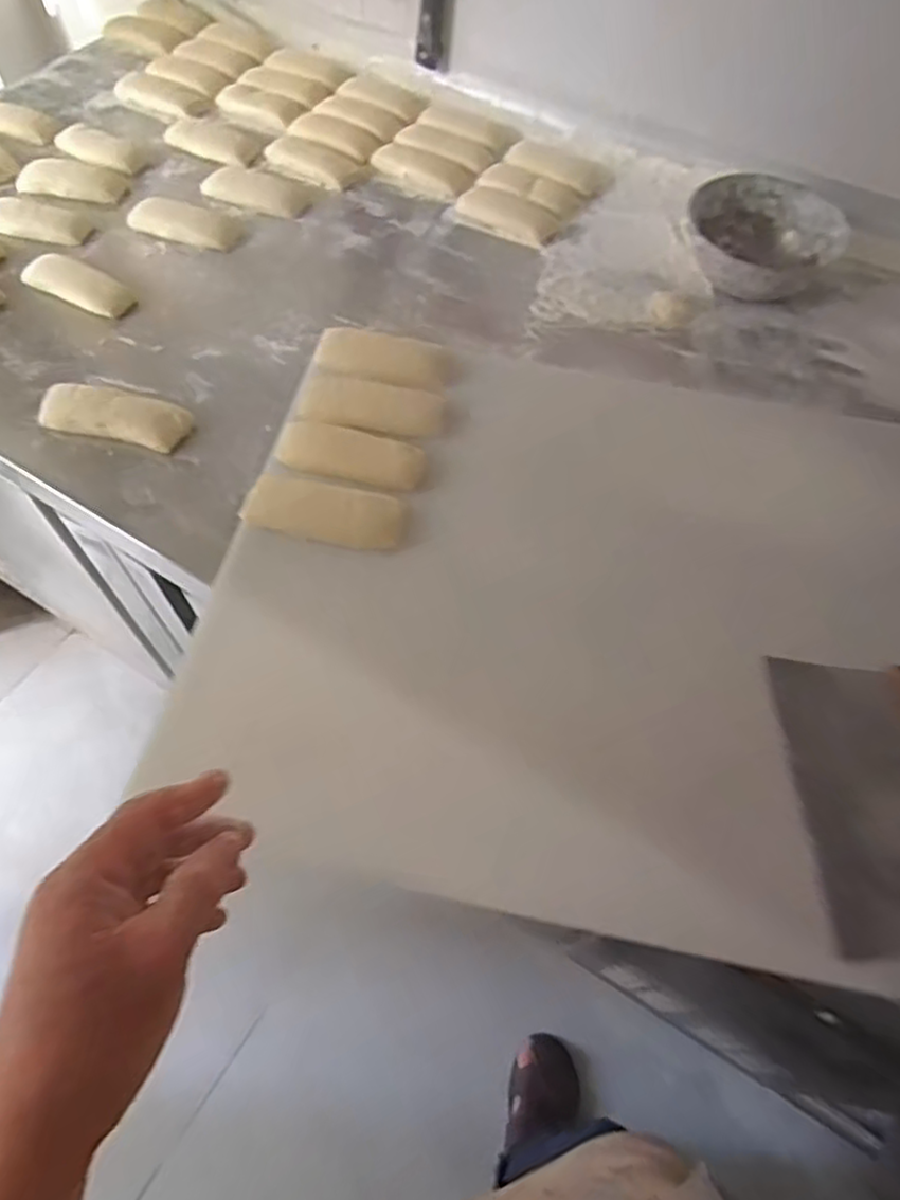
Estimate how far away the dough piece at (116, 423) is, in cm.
64.3
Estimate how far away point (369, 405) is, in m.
0.631
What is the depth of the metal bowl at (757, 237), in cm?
76.0
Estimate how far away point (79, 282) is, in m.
0.708
